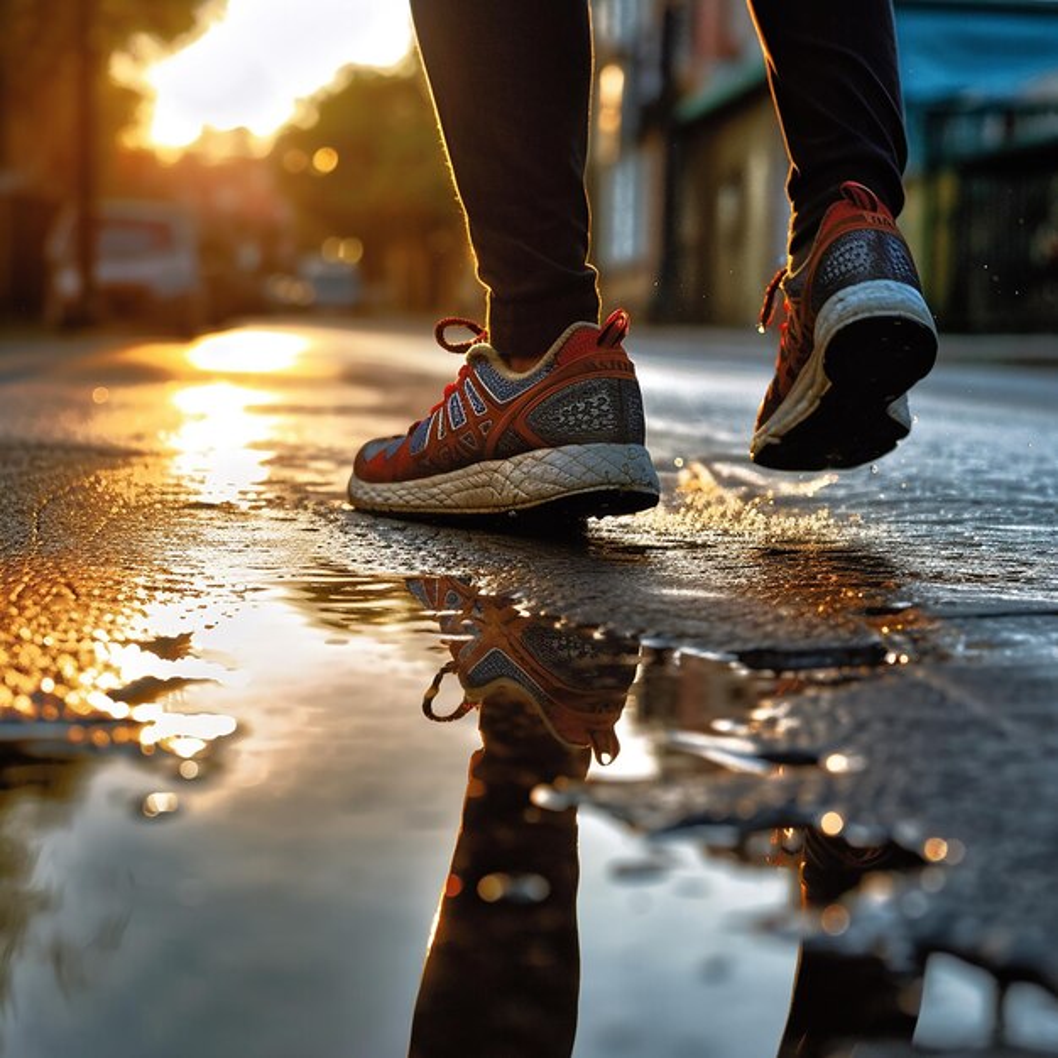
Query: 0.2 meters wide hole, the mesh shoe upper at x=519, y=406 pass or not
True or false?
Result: true
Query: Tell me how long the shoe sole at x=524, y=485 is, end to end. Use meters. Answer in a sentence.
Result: The true length of the shoe sole at x=524, y=485, not its pixel size, is 0.3 meters.
